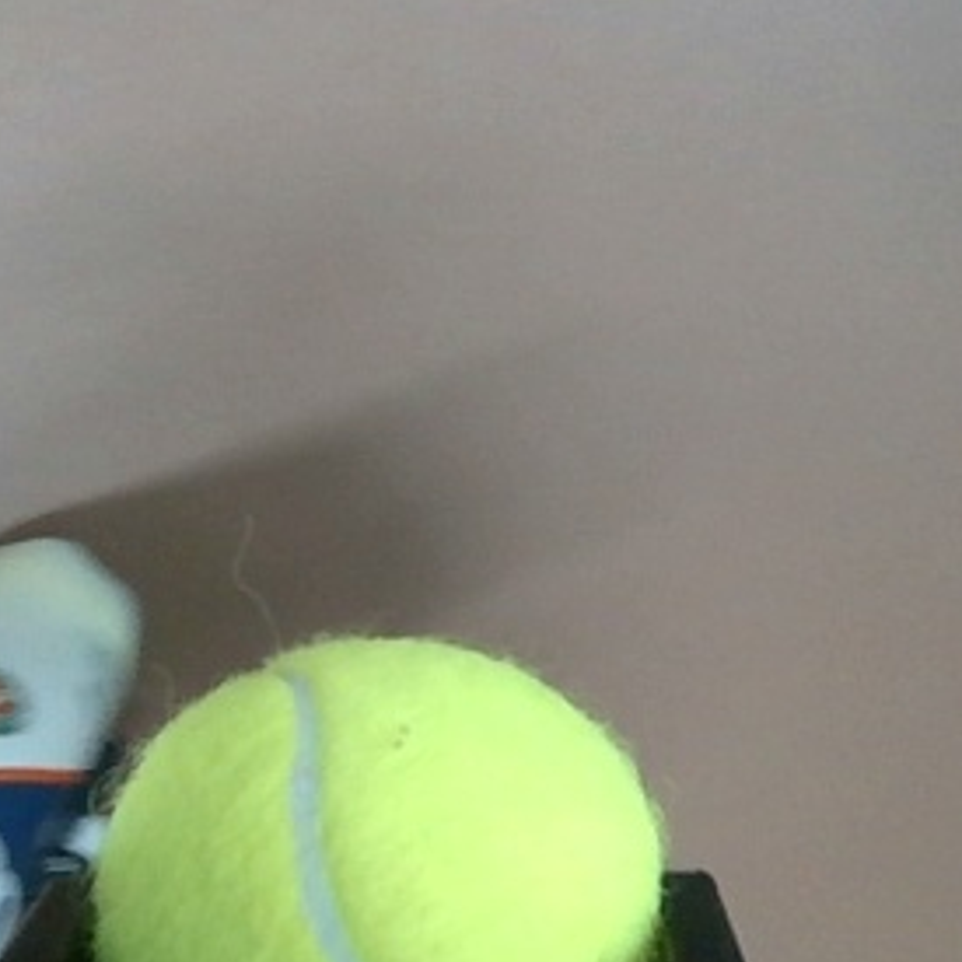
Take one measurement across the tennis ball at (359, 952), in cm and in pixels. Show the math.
True span ≈ 5.5 cm
Endpoints: (95, 947), (651, 959)
Apparent span = √((651 − 95)² + (959 − 947)²) = 556 px
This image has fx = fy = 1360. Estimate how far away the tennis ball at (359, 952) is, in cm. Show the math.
Depth = focal length × true span ÷ apparent span = 1360 × 5.5 ÷ 556 = 13.5 cm
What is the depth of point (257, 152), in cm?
43.7
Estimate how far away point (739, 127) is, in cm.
43.7
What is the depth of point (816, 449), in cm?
47.1
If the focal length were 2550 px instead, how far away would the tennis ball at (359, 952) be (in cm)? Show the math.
Depth = focal length × true span ÷ apparent span = 2550 × 5.5 ÷ 556 = 25.2 cm
